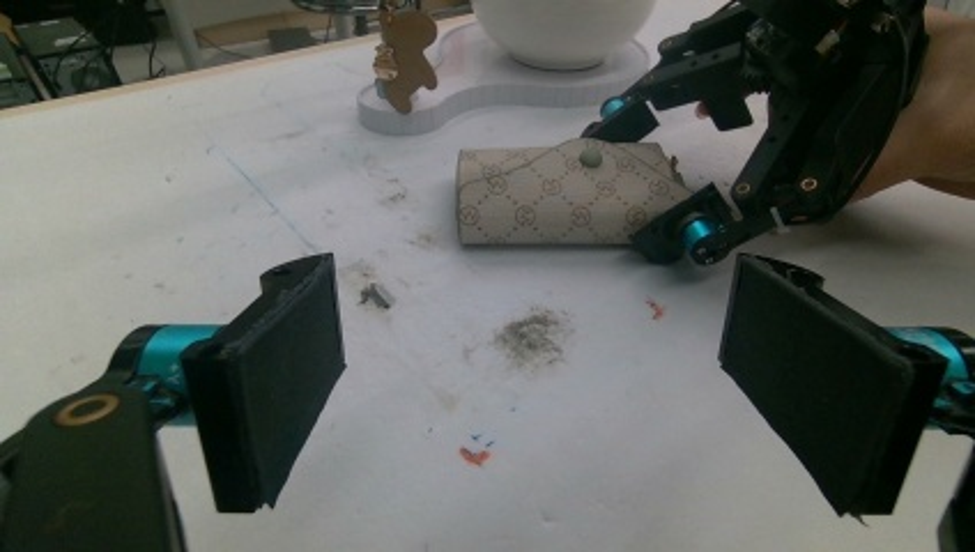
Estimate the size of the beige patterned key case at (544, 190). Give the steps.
Physical span: about 10.1 cm
Edge pixels: (458, 190), (686, 190)
Span in the image = 686 - 458 = 228 px
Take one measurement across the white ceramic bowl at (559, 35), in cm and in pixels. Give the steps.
Physical span: about 10.0 cm
Edge pixels: (488, 35), (633, 35)
Span in the image = 633 - 488 = 145 px
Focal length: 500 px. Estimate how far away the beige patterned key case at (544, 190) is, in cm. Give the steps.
Distance = focal length * physical span / span in the image = 500 * 10.1 / 228 = 22.1 cm
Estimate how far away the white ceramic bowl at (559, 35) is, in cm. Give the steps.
Distance = focal length * physical span / span in the image = 500 * 10.0 / 145 = 34.5 cm
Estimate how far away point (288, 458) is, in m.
0.079
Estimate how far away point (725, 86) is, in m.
0.243
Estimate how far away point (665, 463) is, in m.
0.150
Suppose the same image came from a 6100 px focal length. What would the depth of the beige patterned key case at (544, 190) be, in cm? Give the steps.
Distance = focal length * physical span / span in the image = 6100 * 10.1 / 228 = 270.2 cm
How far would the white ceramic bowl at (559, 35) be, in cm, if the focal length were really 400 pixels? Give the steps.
Distance = focal length * physical span / span in the image = 400 * 10.0 / 145 = 27.6 cm
